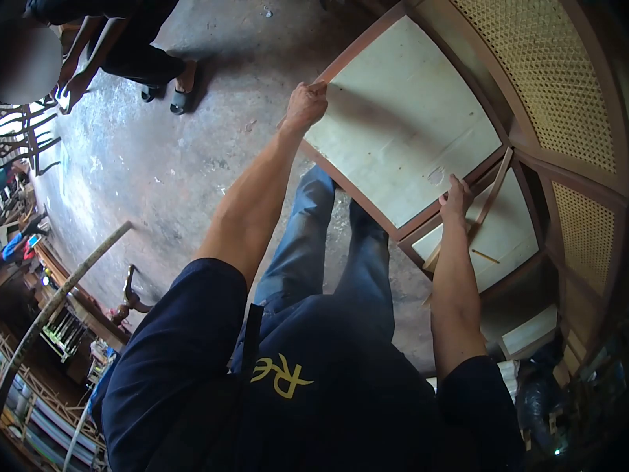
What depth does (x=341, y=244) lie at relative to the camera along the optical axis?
1280mm

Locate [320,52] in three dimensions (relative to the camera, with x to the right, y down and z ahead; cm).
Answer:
(3.4, -71.9, 75.0)

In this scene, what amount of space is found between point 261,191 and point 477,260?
0.73 metres

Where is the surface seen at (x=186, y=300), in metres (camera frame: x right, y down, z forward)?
(-0.115, 0.059, 0.190)

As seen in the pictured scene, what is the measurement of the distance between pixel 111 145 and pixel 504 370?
10.163ft

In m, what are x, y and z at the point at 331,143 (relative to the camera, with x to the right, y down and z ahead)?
(0.043, -0.224, 0.558)

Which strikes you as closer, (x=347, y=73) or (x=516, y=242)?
(x=347, y=73)

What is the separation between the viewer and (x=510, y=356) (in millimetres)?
1102

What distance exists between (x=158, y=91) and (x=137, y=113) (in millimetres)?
255

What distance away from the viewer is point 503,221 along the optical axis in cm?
59.7

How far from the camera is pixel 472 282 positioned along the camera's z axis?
13.74 inches

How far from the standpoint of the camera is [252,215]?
314mm

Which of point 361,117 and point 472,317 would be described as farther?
point 361,117

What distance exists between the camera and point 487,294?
78.4 centimetres

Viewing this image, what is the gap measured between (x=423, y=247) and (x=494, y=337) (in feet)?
2.86

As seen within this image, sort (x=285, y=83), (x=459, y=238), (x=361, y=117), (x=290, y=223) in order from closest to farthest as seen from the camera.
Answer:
1. (x=459, y=238)
2. (x=361, y=117)
3. (x=290, y=223)
4. (x=285, y=83)

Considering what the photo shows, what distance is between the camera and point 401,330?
1.64 m

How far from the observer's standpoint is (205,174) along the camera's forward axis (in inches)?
45.66

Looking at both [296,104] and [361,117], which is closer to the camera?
[296,104]

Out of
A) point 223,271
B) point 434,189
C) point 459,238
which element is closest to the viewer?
point 223,271

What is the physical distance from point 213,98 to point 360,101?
79.6 cm

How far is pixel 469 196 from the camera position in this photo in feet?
1.58

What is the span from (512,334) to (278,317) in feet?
4.47
